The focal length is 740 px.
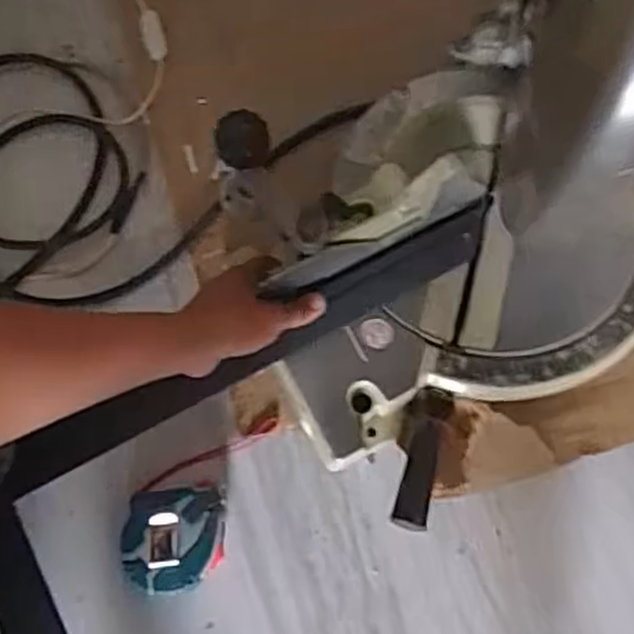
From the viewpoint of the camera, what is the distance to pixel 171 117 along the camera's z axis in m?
0.747

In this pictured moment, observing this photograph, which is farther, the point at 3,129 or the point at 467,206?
the point at 3,129

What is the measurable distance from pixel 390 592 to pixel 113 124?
50.5 cm

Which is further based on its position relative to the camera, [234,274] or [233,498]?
[233,498]

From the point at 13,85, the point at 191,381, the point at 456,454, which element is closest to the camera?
the point at 191,381

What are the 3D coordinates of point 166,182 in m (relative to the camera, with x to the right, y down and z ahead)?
(-0.151, -0.136, 0.724)

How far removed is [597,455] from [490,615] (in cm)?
16.0

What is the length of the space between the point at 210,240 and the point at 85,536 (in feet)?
0.911

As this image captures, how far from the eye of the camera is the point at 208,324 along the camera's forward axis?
53.1 cm

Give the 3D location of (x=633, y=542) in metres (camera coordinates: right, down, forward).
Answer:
(0.265, 0.186, 0.659)

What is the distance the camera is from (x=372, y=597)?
2.135 ft

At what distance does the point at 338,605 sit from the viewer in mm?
648

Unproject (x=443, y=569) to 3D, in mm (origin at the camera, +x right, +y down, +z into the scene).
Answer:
(105, 208, 655)

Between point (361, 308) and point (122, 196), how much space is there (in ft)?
0.898

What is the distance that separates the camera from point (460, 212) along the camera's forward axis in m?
0.638

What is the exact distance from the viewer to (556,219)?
64.1cm

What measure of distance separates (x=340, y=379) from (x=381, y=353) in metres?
0.039

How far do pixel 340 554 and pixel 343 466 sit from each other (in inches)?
2.78

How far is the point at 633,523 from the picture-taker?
0.660 meters

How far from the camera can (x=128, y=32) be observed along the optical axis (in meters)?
0.781

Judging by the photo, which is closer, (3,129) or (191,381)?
(191,381)

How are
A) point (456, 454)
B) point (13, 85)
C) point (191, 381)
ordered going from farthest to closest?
point (13, 85)
point (456, 454)
point (191, 381)

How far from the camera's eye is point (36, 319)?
413mm
